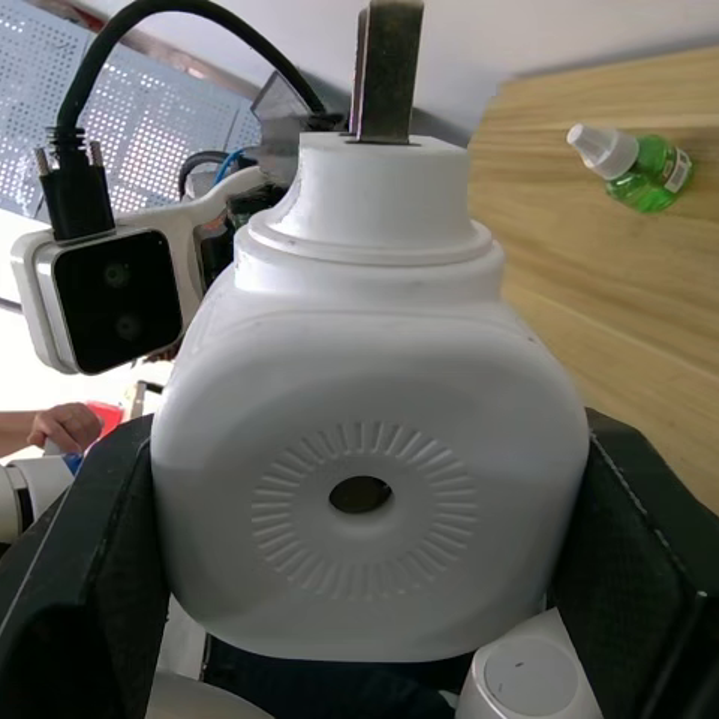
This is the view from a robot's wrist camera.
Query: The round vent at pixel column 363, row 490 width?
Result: Around 0.029 m.
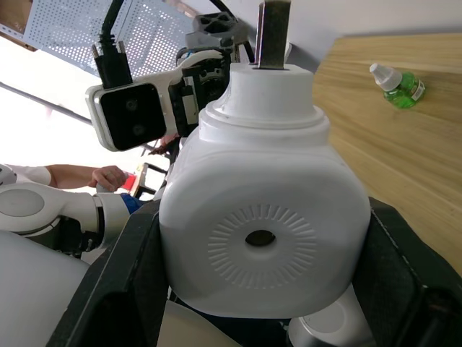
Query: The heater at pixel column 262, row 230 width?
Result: Around 0.051 m.
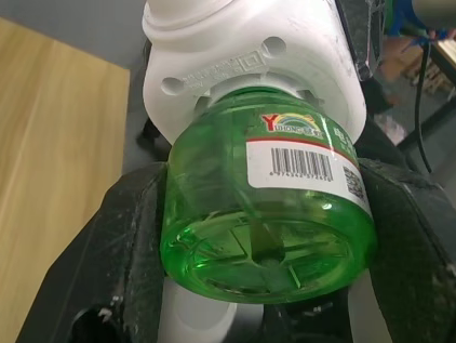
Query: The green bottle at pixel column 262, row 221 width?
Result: Around 0.038 m.
